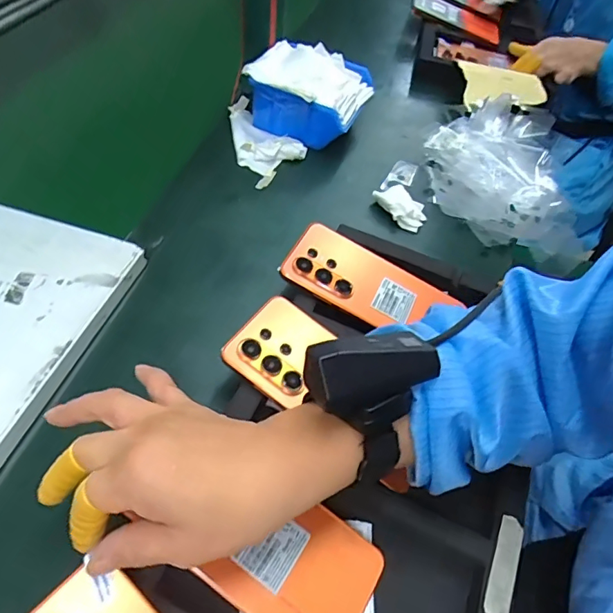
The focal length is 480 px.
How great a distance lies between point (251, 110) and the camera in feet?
2.070

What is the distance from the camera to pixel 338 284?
1.387 feet

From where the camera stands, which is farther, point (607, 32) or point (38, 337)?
point (607, 32)

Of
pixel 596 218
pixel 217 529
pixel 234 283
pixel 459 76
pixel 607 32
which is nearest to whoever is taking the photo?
pixel 217 529

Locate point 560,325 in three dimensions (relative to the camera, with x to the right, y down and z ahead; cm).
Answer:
(14.1, 1.1, 26.5)

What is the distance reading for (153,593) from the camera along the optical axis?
272 millimetres

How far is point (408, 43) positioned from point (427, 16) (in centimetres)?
8.2

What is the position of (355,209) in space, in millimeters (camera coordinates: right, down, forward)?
(58, -114, 563)

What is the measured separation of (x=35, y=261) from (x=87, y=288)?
0.061 metres

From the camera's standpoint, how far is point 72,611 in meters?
0.251

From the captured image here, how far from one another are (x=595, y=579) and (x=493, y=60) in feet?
2.686

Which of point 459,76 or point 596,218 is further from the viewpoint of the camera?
point 596,218

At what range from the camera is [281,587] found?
28.8 cm

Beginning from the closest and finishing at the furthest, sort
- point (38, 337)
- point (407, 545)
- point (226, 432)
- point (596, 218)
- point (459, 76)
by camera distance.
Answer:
1. point (226, 432)
2. point (407, 545)
3. point (38, 337)
4. point (459, 76)
5. point (596, 218)

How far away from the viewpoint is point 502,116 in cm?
58.0

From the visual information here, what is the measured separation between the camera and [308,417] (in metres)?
0.265

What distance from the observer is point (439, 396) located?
0.262 m

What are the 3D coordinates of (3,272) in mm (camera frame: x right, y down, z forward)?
(-263, -30, 415)

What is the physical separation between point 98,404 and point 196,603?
12.8 centimetres

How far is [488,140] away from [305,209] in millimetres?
243

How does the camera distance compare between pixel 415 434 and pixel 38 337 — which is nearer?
pixel 415 434

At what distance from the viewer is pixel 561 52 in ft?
2.486

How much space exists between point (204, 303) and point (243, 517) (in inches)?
9.79
